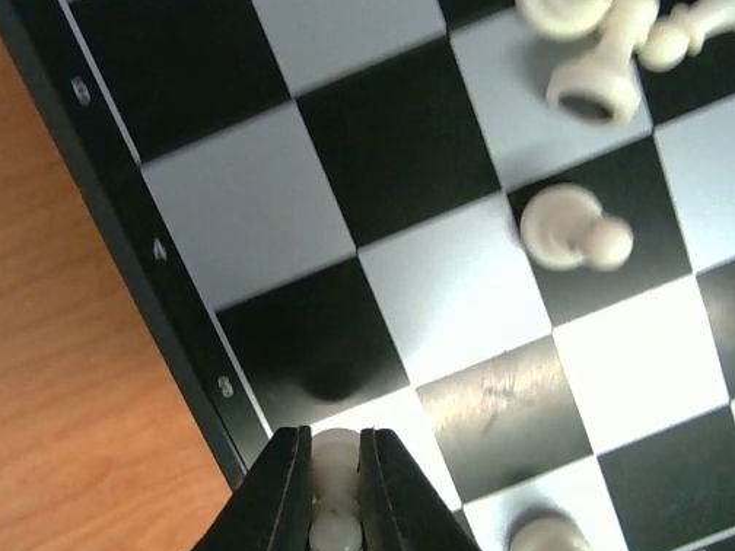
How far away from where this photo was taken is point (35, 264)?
0.125m

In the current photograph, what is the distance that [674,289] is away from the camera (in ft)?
0.403

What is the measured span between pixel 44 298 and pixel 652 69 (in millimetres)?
138

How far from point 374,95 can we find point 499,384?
6.5 cm

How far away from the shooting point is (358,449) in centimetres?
10.0

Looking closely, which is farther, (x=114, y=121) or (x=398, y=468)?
(x=114, y=121)

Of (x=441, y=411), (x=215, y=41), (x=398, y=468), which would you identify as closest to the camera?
(x=398, y=468)

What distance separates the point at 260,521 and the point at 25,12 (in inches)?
3.85

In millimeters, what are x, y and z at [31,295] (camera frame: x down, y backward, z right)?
(5, -126, -77)

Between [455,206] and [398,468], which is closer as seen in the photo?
[398,468]

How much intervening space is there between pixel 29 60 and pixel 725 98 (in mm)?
134

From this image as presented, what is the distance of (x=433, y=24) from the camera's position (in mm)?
106

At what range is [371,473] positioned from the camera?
7.8cm

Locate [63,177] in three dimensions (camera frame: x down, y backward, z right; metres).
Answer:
(-0.022, -0.121, -0.067)

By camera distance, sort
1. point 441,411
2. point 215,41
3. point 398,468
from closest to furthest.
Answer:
point 398,468 → point 215,41 → point 441,411

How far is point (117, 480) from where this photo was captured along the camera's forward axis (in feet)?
0.456

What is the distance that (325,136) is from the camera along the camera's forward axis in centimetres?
10.9

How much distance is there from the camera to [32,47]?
10.0 centimetres

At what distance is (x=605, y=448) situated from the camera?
0.428ft

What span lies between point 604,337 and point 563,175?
0.118 ft

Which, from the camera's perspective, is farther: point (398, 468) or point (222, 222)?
point (222, 222)

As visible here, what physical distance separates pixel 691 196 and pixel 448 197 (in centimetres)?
5.0

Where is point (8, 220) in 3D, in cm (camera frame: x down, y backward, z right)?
(-1.2, -12.2, -8.1)
